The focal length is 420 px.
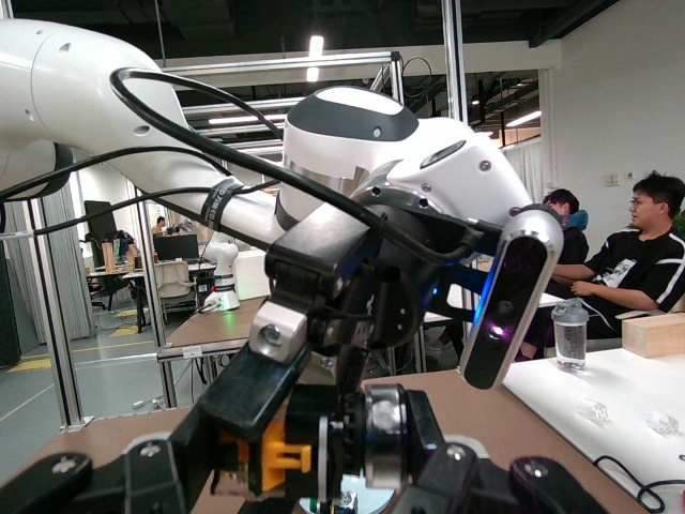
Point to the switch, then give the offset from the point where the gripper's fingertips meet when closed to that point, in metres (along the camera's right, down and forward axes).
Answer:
(290, 451), offset (-0.006, 0.001, -0.034)

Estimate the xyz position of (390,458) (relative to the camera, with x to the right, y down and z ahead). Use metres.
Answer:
(0.014, 0.064, 0.131)

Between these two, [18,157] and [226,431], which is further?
[18,157]

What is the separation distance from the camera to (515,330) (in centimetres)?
20.5

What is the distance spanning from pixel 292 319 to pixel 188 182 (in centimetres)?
27.5

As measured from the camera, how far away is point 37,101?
0.34 metres

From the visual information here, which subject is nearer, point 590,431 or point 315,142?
point 315,142

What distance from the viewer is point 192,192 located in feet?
1.25

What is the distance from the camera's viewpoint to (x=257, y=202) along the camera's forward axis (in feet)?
1.28

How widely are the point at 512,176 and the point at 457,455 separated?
7.07 inches

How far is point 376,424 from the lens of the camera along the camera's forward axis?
13.4cm

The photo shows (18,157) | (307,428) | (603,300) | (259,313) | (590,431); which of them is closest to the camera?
(307,428)

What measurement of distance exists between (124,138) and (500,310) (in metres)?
0.33

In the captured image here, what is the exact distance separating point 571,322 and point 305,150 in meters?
1.10

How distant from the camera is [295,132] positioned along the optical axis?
1.067ft

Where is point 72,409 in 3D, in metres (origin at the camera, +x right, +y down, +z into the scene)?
(-0.723, 0.400, 1.086)

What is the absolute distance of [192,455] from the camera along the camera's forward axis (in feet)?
0.39

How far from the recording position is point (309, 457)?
0.424ft
